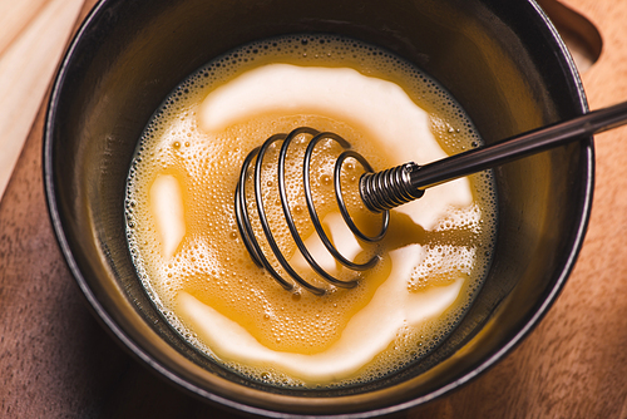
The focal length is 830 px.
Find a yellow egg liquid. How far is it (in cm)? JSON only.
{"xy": [218, 254], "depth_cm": 24.9}
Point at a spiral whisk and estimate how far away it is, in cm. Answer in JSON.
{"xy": [311, 210], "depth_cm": 22.6}
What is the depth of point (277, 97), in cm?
26.5
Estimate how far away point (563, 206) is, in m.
0.215
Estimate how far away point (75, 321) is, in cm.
24.7
